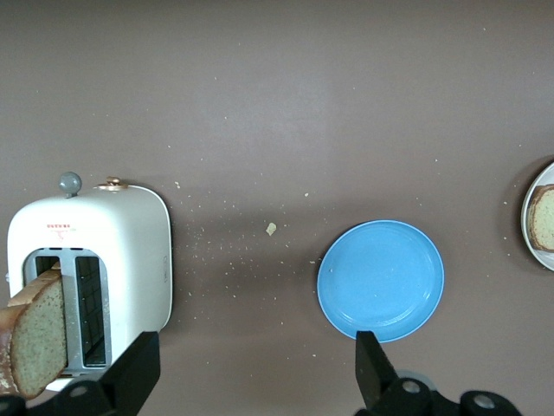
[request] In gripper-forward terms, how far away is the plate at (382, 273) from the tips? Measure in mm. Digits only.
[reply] 362
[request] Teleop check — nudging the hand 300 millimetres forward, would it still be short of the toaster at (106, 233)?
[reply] No
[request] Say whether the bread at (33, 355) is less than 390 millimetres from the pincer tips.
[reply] Yes
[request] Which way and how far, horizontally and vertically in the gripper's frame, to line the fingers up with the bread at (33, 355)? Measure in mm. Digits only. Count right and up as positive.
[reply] (-227, -89)
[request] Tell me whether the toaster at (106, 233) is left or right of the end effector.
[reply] left
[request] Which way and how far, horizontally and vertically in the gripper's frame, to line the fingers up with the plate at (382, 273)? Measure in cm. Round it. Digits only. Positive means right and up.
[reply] (17, -7)
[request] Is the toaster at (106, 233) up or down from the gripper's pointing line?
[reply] up
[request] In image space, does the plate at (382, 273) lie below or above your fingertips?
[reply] Above
